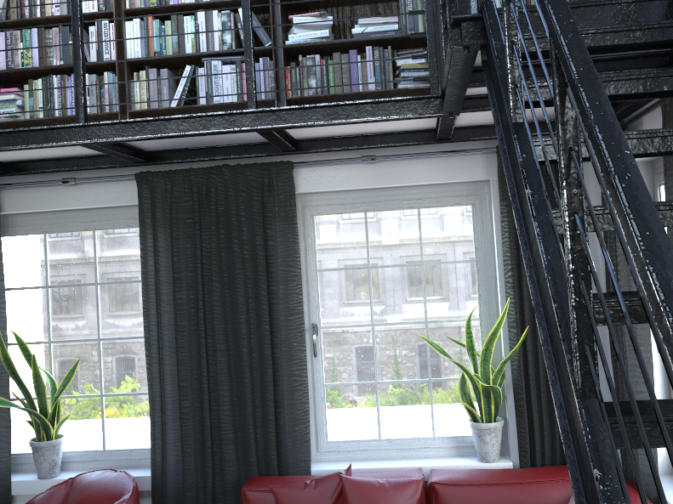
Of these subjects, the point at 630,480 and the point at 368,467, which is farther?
the point at 368,467

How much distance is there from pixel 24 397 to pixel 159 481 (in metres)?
0.94

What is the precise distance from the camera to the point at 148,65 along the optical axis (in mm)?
4360

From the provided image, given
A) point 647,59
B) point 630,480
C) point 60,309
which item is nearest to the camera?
point 647,59

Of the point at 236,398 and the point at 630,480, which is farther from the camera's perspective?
the point at 236,398

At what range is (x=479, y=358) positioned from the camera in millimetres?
4449

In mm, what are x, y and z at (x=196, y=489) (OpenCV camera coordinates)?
(-803, 1356, 4390)

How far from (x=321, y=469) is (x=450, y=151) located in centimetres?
196

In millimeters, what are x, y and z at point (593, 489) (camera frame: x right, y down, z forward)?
(400, 370, 1185)

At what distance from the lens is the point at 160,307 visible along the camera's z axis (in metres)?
4.37

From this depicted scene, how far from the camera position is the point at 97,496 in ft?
13.3

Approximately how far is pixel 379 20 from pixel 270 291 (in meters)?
1.65

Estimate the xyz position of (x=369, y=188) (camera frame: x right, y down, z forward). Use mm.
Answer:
(197, -380, 4464)

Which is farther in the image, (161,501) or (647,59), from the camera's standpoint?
(161,501)

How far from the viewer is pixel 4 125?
4.40m

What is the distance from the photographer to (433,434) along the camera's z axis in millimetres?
4459

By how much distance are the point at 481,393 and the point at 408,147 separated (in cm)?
145

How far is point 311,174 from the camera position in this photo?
441cm

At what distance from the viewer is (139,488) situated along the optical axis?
4.48 m

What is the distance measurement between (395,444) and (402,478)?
0.57 m

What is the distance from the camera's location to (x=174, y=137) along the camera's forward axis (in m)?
3.57

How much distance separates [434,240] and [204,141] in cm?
145

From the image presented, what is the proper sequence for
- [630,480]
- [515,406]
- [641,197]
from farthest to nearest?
[515,406], [630,480], [641,197]
